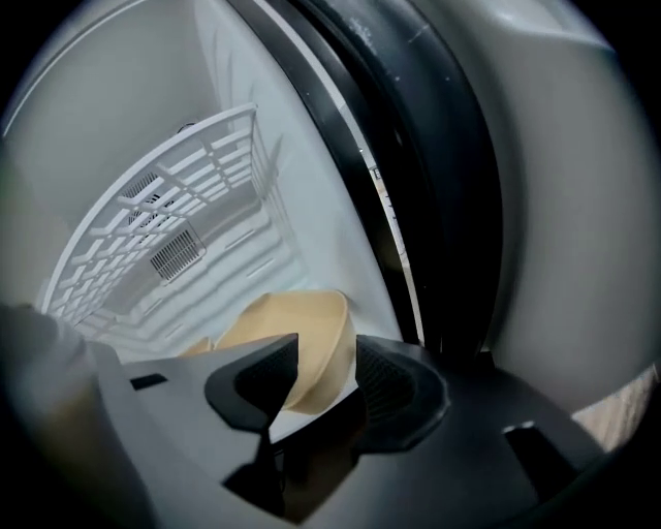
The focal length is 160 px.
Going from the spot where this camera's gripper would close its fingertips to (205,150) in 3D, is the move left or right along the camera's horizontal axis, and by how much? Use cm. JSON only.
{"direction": "left", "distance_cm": 7.8}

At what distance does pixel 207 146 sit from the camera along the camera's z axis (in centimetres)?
7.4

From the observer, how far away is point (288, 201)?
12.8 centimetres

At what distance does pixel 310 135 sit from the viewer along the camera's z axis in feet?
0.212

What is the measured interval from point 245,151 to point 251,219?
0.466 feet

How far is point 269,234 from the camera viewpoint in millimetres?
258

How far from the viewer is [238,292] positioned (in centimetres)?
25.2

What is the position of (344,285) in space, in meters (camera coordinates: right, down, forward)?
(0.015, 0.024, 0.147)

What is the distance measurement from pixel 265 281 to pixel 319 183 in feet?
0.765

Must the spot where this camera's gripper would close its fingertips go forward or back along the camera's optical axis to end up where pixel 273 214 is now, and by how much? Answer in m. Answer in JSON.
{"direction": "forward", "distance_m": 0.106}

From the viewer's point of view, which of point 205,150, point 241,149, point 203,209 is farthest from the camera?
point 203,209

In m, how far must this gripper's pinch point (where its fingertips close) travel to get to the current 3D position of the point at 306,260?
0.124

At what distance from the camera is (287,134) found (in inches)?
2.80

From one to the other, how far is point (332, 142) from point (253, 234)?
0.730 ft

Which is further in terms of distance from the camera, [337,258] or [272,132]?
[337,258]

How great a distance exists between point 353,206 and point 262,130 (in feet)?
0.273

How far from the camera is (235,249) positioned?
239 millimetres

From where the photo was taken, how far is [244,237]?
241mm

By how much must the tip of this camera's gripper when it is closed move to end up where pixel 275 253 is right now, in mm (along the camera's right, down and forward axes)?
(-88, -65, 162)

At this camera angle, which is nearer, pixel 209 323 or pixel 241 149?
pixel 241 149

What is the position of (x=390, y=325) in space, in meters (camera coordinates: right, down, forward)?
(0.054, 0.057, 0.124)

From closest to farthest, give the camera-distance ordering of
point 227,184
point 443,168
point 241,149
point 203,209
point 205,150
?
point 443,168 < point 205,150 < point 241,149 < point 227,184 < point 203,209

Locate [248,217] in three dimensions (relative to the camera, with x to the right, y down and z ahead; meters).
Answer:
(-0.134, -0.071, 0.237)

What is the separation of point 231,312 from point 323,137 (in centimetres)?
29.8

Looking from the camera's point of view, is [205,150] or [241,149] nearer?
[205,150]

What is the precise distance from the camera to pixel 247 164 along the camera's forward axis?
0.473 ft
